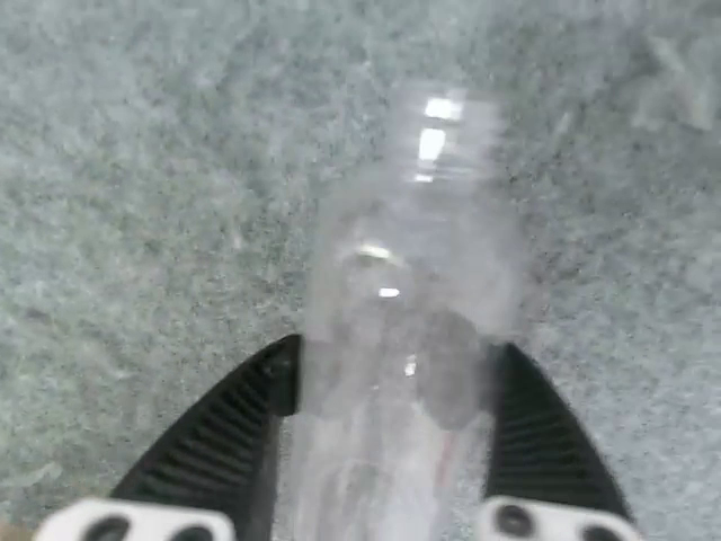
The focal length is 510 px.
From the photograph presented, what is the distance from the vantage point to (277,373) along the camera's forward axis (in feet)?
0.38

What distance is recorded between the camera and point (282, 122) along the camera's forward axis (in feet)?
0.44

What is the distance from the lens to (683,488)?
0.19 metres

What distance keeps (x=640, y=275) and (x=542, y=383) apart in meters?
0.07

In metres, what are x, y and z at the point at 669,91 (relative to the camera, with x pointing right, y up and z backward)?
(0.079, 0.047, -0.134)

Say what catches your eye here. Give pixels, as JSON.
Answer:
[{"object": "clear bottle", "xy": [424, 259]}]

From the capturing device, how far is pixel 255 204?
0.14 meters

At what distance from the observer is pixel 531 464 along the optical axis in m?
0.09

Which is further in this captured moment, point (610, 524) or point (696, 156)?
point (696, 156)

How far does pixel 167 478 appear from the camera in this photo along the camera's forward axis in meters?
0.08

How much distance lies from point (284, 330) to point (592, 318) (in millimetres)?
96

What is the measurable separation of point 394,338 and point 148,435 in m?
0.10

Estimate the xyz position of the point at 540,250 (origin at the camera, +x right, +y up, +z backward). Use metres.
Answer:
(0.050, 0.006, -0.150)

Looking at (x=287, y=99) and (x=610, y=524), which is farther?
(x=287, y=99)

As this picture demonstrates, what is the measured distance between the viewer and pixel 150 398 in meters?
0.17

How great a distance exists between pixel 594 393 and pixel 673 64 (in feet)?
0.34

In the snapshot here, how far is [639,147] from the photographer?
0.458ft
